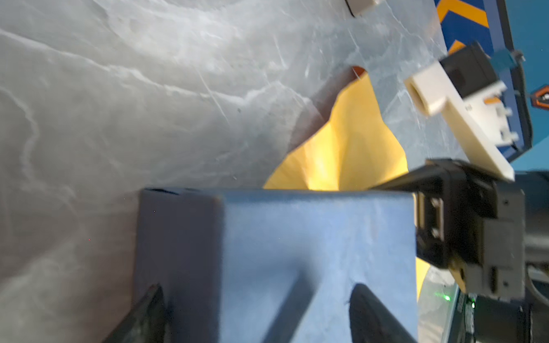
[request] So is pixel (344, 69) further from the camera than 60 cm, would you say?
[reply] no
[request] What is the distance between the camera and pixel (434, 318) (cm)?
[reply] 39.2 cm
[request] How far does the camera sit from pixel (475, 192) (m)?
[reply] 0.193 m
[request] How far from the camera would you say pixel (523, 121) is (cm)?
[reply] 54.4 cm
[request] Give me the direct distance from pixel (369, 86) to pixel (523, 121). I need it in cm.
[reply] 46.8 cm
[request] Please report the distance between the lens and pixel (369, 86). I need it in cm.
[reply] 26.8 cm
